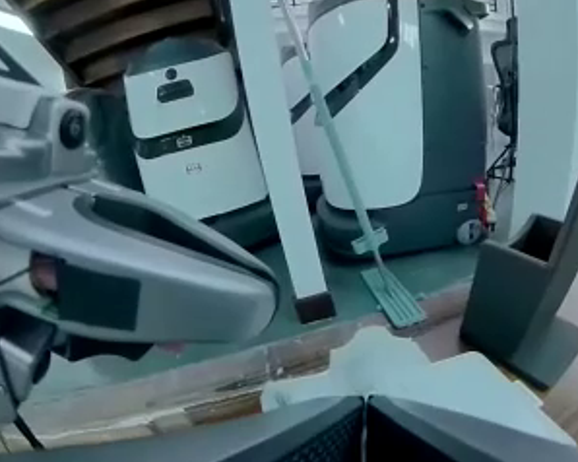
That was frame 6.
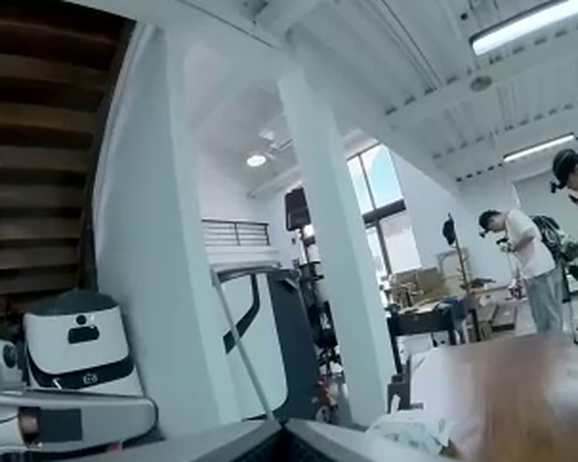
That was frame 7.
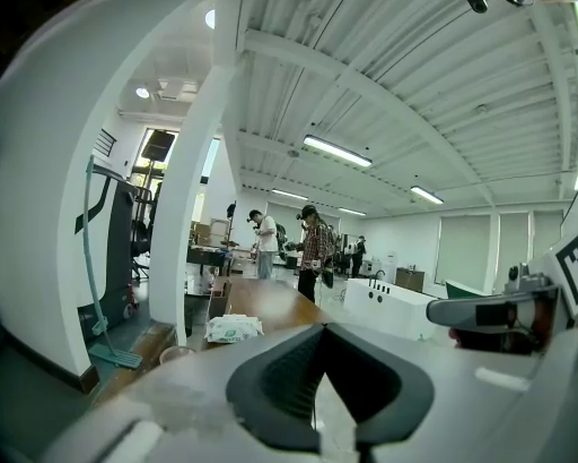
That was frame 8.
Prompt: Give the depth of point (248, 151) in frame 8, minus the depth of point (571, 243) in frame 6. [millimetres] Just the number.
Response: 3471

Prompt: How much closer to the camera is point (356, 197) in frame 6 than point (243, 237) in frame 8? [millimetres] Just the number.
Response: 4880

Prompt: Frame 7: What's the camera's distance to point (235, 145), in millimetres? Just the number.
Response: 7122

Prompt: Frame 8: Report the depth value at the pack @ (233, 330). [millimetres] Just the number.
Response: 508

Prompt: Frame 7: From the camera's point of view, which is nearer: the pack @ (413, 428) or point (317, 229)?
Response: pack @ (413, 428)

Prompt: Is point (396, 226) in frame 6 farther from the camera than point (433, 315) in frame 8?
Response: Yes

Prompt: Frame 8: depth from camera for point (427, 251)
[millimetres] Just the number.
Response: 3883

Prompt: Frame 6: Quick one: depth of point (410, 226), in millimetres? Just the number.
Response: 1066

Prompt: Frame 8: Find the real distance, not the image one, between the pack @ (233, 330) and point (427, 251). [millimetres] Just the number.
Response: 5359

